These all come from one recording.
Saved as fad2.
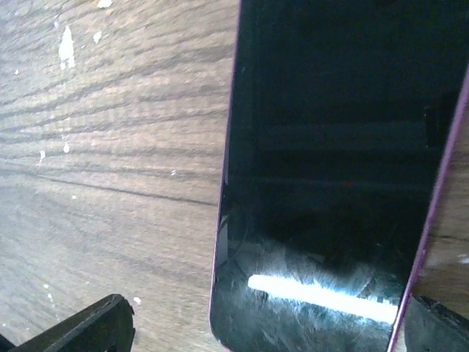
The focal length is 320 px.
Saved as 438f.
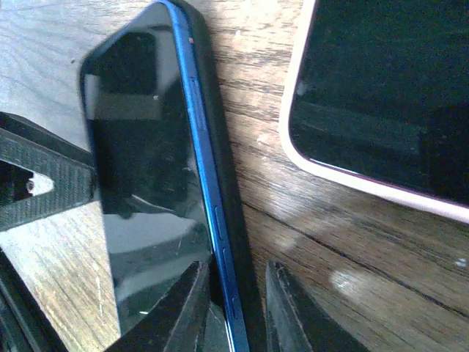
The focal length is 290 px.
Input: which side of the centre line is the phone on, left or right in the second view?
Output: Left.
